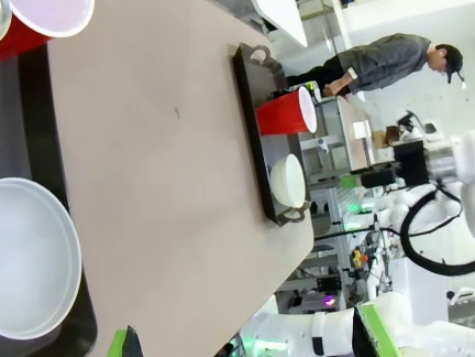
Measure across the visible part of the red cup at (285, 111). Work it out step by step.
Actual size: about 8.3 cm
Opposite edges: (284, 94), (288, 134)
Size in pixels = sqrt((288 - 284)^2 + (134 - 94)^2) = 40 px
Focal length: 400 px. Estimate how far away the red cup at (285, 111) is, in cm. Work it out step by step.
Distance = focal length * actual size / size in pixels = 400 * 8.3 / 40 = 83.0 cm
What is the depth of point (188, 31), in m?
0.675
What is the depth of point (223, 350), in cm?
83.6
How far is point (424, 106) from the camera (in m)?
3.817
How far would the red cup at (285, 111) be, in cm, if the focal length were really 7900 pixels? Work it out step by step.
Distance = focal length * actual size / size in pixels = 7900 * 8.3 / 40 = 1639.2 cm
